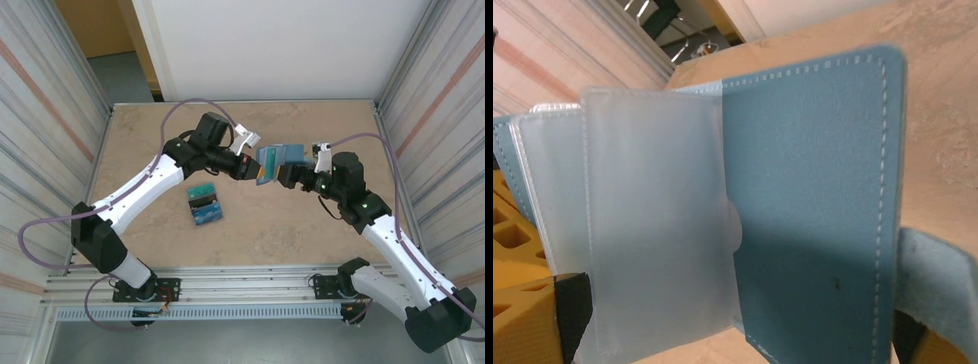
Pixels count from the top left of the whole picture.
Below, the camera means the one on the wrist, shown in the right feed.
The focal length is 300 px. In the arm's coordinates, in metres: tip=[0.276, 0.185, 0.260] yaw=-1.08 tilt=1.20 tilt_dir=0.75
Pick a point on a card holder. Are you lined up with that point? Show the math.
Card holder: pixel (811, 205)
Where the gripper would land if lowered vertically: (768, 304)
Offset right in the picture ≈ 0.031 m
Offset up in the picture ≈ 0.015 m
Picture right, in the arm's axes = (cos(yaw), sin(yaw)) = (cos(-1.08), sin(-1.08)) = (0.471, -0.882)
Picture up, in the arm's axes = (-sin(yaw), cos(yaw)) = (0.882, 0.471)
Move = offset right × picture right + offset up × picture up = 0.031 × (0.471, -0.882) + 0.015 × (0.882, 0.471) = (0.028, -0.020) m
Target = tip + move = (0.276, 0.185) + (0.028, -0.020) = (0.304, 0.165) m
Length of the move = √(0.028² + (-0.020)²) = 0.034 m
Lined up (within 0.02 m)? 0.034 ≥ 0.02, so no
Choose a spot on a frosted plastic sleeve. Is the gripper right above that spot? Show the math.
Frosted plastic sleeve: pixel (645, 228)
Where the gripper would land if lowered vertically: (768, 304)
Offset right in the picture ≈ -0.028 m
Offset up in the picture ≈ 0.022 m
Picture right, in the arm's axes = (cos(yaw), sin(yaw)) = (cos(-1.08), sin(-1.08)) = (0.471, -0.882)
Picture up, in the arm's axes = (-sin(yaw), cos(yaw)) = (0.882, 0.471)
Move = offset right × picture right + offset up × picture up = -0.028 × (0.471, -0.882) + 0.022 × (0.882, 0.471) = (0.006, 0.035) m
Target = tip + move = (0.276, 0.185) + (0.006, 0.035) = (0.282, 0.220) m
Length of the move = √(0.006² + 0.035²) = 0.036 m
Lined up (within 0.02 m)? 0.036 ≥ 0.02, so no
